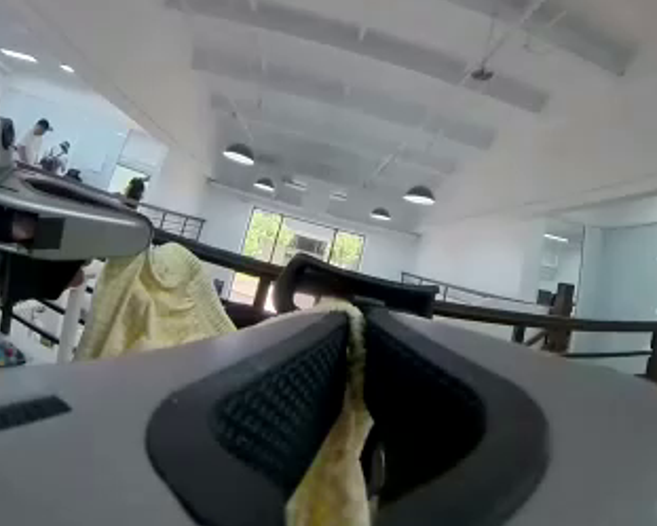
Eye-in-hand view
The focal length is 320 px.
What depth would a depth sensor at the camera report for the surface at 393,24 in feet? -> 8.9 feet
Depth estimate for the surface at 529,214, please. Report lengths in feet. -> 13.5 feet
Please tell me the depth of the surface at 96,53 as seen from the camera. Report lengths in feet. -> 10.1 feet
how far the surface at 529,214 from the surface at 393,24
Report lengths in feet. -> 10.7 feet
